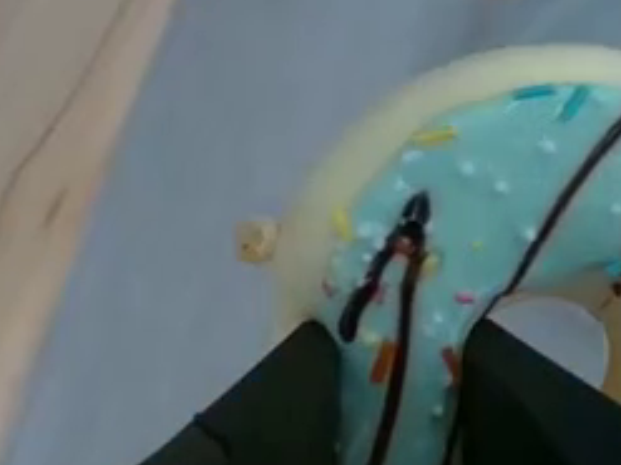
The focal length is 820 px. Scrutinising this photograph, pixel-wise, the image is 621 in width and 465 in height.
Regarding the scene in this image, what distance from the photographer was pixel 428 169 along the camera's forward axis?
9.3cm

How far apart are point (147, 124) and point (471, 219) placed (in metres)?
0.23

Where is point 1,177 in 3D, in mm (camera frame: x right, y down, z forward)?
(-111, -20, 294)

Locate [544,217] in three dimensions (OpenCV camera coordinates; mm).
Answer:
(27, -2, 94)

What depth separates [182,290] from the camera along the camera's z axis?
0.29 m

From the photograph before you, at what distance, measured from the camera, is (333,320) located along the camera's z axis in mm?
97

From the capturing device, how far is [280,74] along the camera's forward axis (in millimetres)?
327

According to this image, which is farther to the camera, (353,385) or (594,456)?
(353,385)

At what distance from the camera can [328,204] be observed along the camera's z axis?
0.10 metres

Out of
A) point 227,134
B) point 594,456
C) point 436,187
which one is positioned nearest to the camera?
point 594,456

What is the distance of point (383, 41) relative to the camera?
340mm

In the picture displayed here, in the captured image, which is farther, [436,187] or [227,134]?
[227,134]

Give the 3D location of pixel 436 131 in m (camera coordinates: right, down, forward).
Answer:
(0.015, -0.012, 0.093)

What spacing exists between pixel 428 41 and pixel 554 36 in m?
0.05

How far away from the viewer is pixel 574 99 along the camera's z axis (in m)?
0.09

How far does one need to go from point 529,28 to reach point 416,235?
10.79 inches

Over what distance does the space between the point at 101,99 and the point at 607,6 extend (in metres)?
0.22

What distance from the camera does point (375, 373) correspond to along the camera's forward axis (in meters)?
0.10

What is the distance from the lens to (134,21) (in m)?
0.33

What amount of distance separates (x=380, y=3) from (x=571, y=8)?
8.4 cm

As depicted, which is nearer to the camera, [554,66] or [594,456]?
[594,456]

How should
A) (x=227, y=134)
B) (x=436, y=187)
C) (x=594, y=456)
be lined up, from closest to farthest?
(x=594, y=456)
(x=436, y=187)
(x=227, y=134)
